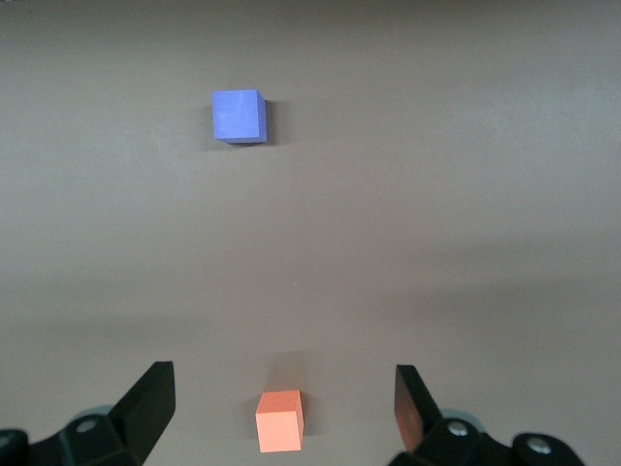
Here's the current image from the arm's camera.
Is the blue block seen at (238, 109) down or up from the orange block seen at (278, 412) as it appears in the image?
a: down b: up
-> b
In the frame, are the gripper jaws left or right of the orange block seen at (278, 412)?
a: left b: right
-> b
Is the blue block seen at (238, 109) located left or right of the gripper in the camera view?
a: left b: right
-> a
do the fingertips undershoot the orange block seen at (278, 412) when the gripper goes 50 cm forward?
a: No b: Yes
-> a
